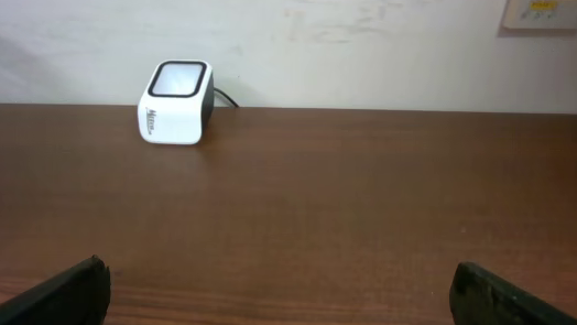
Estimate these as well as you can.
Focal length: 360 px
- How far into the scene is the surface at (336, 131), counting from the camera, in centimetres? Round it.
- 55 centimetres
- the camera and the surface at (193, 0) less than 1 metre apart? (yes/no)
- Yes
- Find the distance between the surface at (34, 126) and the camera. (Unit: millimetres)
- 550 millimetres
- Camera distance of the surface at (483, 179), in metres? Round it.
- 0.45 metres
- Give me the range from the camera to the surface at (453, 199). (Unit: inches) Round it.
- 16 inches
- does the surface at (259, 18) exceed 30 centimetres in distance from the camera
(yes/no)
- Yes
